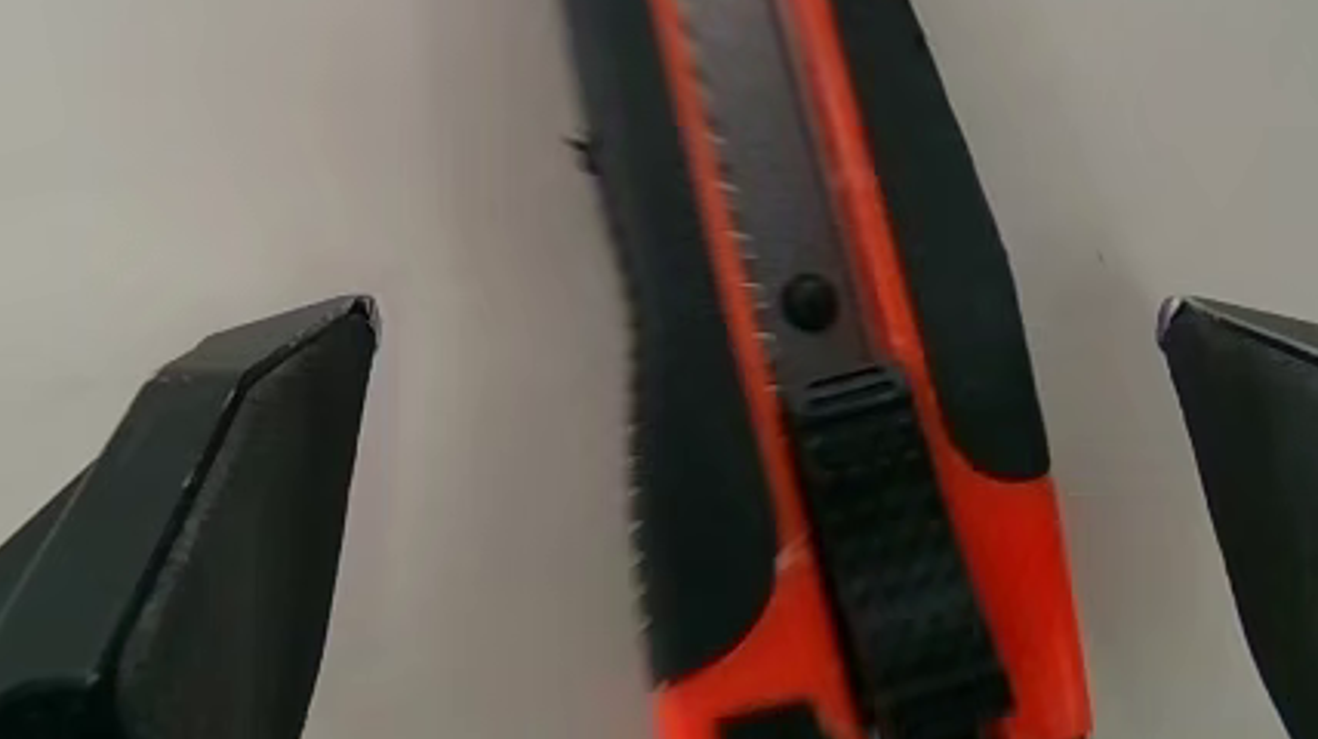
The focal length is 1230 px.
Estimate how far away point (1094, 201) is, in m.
0.127
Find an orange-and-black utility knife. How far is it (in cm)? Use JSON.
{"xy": [857, 598], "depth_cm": 10.0}
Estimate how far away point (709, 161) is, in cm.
11.3
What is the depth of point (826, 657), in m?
0.098
